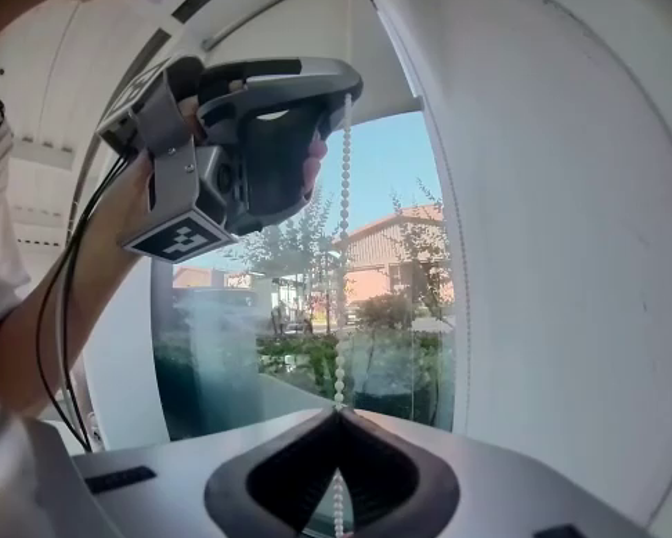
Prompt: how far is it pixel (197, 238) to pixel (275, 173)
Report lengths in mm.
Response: 74 mm.

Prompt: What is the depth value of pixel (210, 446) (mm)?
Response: 52 mm.

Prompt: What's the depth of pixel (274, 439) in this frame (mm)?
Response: 63 mm.

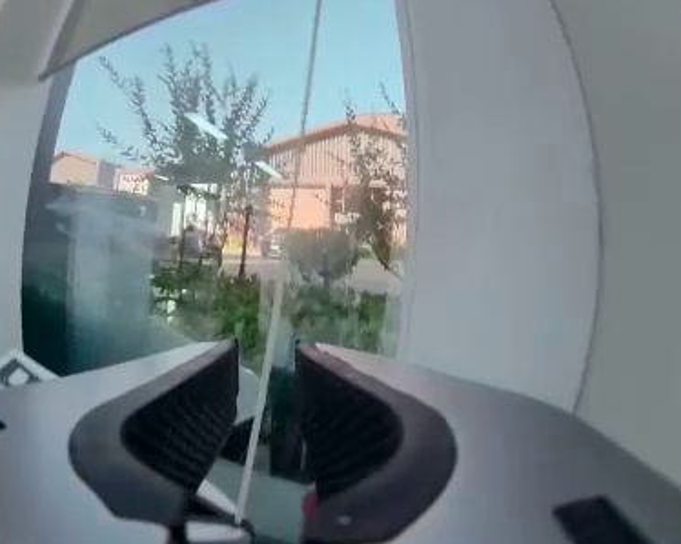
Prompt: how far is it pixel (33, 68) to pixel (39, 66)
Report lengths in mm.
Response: 16 mm.

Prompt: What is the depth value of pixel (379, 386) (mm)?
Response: 75 mm.

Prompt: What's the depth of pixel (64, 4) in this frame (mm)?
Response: 258 mm.

